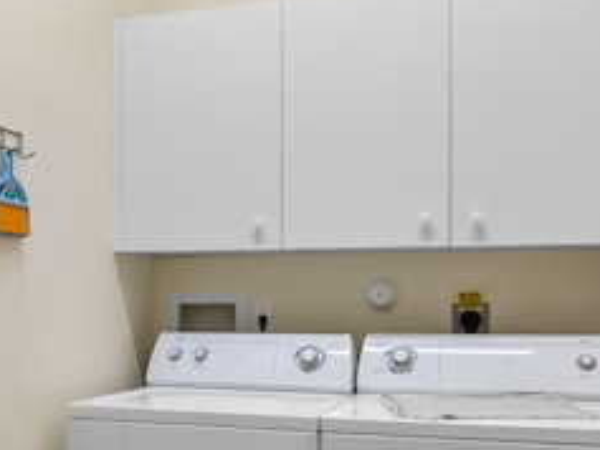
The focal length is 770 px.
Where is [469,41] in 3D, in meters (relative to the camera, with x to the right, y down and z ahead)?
(0.46, -0.49, 2.23)

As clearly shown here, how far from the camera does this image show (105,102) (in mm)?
2367

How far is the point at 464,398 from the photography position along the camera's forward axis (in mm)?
2086

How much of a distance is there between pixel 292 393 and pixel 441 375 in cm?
43

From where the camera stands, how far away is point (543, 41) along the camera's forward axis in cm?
219

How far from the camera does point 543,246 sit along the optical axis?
2.18m

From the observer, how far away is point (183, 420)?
186cm

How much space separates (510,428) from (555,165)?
78 cm

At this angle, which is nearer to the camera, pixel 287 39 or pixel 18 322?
pixel 18 322

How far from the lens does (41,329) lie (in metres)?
1.94

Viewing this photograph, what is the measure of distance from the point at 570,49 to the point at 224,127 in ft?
3.21

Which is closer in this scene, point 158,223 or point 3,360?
point 3,360

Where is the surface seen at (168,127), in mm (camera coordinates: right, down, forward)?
(-414, -294, 2395)

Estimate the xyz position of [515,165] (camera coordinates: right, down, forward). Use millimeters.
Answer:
(575, -151, 2171)

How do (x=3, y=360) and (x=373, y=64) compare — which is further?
(x=373, y=64)

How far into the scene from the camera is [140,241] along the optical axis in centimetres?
236

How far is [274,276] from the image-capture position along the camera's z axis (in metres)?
2.59

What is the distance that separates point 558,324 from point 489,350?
0.31 m

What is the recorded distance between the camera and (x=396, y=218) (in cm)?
223

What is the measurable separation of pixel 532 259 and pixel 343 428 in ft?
3.17

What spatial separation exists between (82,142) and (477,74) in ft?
3.69
